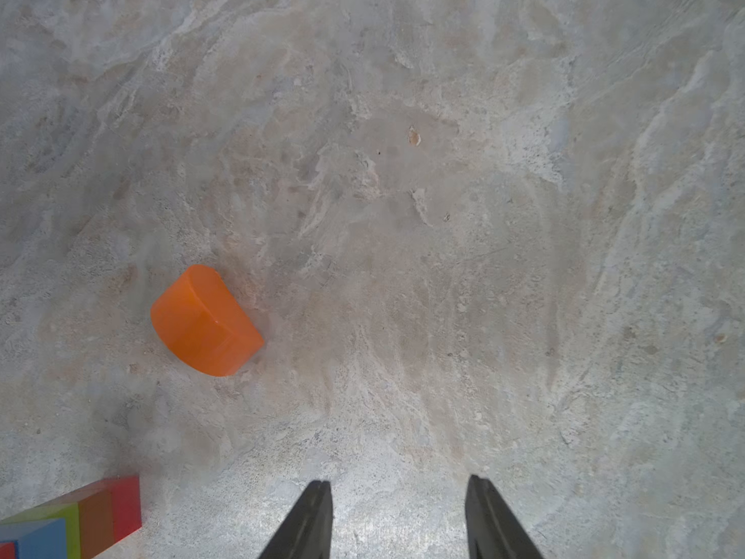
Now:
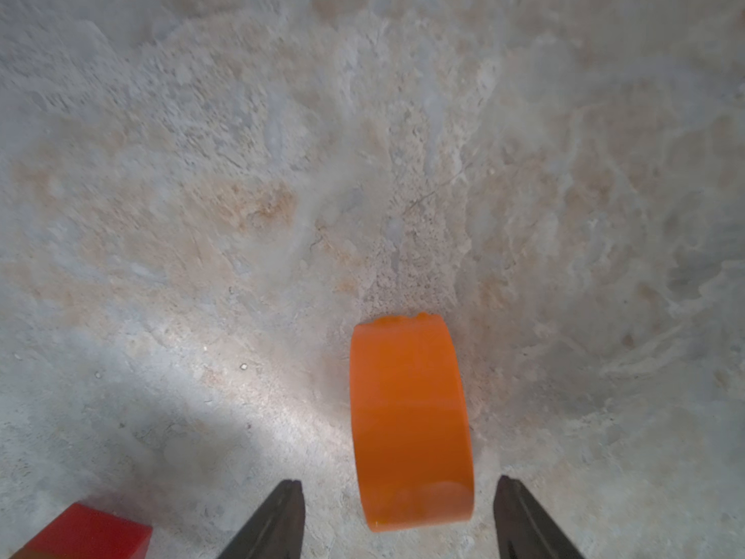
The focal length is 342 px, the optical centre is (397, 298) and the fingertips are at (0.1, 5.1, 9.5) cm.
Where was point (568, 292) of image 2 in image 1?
[260, 216]
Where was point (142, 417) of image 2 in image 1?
[113, 409]
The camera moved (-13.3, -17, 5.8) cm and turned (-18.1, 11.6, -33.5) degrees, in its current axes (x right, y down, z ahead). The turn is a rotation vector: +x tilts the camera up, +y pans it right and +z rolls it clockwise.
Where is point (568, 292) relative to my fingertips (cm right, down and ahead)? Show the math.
Same point in image 1: (260, 216)
Lens distortion: small
Corrected for the turn = (260, 216) rotated by (18.1, -11.6, 33.5) degrees = (268, -33)
Disparity in y = -33 − 292 = -325 px
Pixels from centre = -33 − 298 = -331 px
Depth = (focal length × move down − pixels from centre × move ahead) ÷ disparity = (342 × (-17) − (-331) × 5.8) ÷ (-325) = (-5814 − (-1919.8)) ÷ (-325) = -3894.2 ÷ (-325) = 12.0 cm
Right of the camera = (x − centre x) × depth ÷ focal length = (568 − 397) × 12.0 ÷ 342 = 6.0 cm
Down from the camera = (y − centre y) × depth ÷ focal length = (292 − 298) × 12.0 ÷ 342 = -0.2 cm
Offset = (right, down, depth) − fingertips = (6.0, -0.2, 12.0) − (0.1, 5.1, 9.5) = (5.9, -5.3, 2.5) cm
Is that point where the fingertips would close? no
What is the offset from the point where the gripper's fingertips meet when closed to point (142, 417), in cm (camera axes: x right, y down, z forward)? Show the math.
Same point in image 1: (113, 409)
Lens distortion: small
Corrected for the turn = (113, 409) rotated by (18.1, -11.6, 33.5) degrees = (-24, 73)
Disparity in y = 73 − 417 = -344 px
Pixels from centre = 73 − 298 = -225 px
Depth = (focal length × move down − pixels from centre × move ahead) ÷ disparity = (342 × (-17) − (-225) × 5.8) ÷ (-344) = (-5814 − (-1305)) ÷ (-344) = -4509 ÷ (-344) = 13.1 cm
Right of the camera ≈ -9.8 cm
Down from the camera ≈ 4.2 cm
Offset = (right, down, depth) − fingertips = (-9.8, 4.2, 13.1) − (0.1, 5.1, 9.5) = (-9.9, -0.9, 3.6) cm
Is that point where the fingertips would close? no
